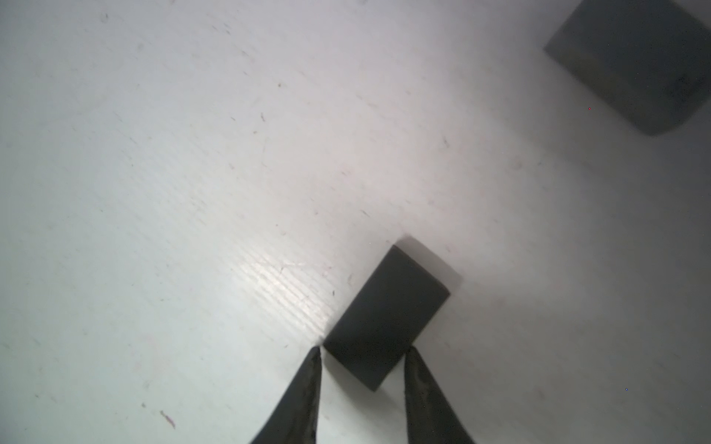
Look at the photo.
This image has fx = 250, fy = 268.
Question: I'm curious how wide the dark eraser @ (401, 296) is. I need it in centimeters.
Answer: ~2.3 centimeters

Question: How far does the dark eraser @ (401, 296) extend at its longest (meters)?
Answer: ~0.044 meters

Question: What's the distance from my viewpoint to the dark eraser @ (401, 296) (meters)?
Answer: ~0.083 meters

